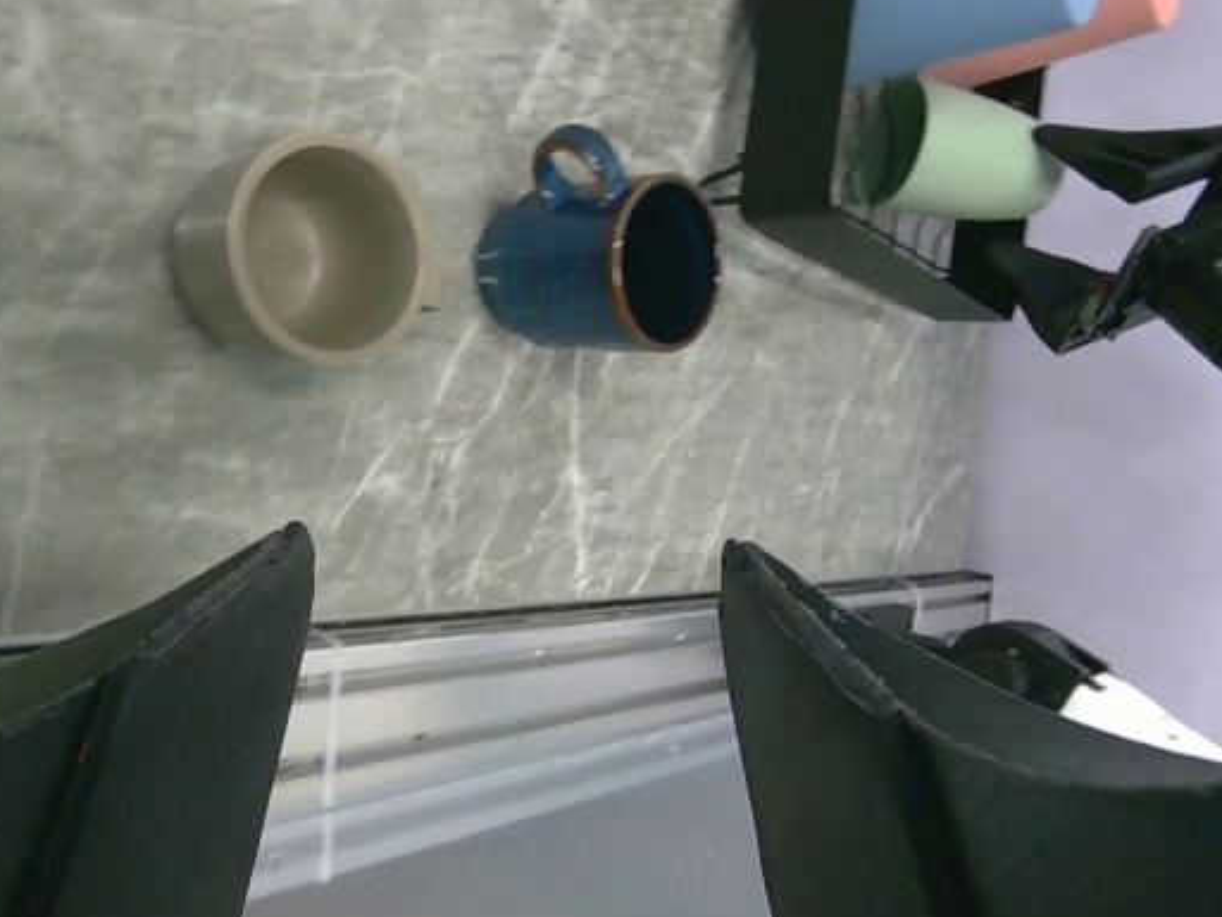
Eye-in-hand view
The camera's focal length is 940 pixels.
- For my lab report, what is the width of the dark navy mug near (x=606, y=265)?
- Around 86 millimetres.
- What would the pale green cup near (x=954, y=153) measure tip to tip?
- Around 122 millimetres.
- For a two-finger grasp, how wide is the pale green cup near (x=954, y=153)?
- Around 68 millimetres.
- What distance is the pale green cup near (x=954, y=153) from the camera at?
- Around 520 millimetres.
